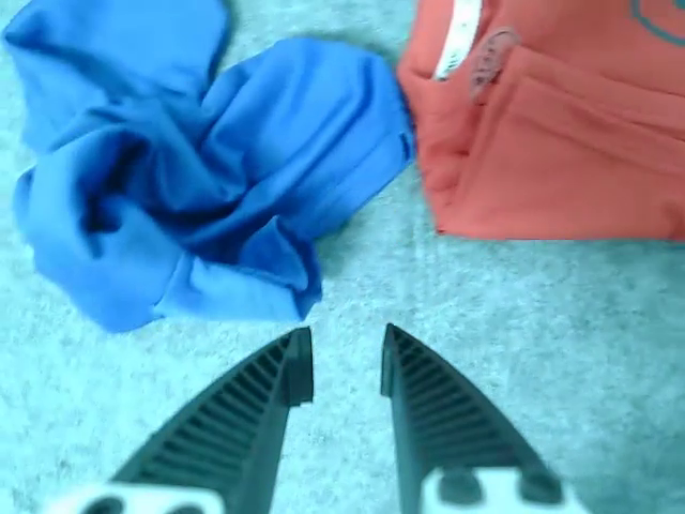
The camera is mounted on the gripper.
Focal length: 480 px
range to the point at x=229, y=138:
0.253 metres
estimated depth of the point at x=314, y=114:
0.251 metres
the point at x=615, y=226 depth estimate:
0.222 metres
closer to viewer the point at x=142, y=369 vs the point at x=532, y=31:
the point at x=532, y=31
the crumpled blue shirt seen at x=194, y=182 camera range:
0.242 metres
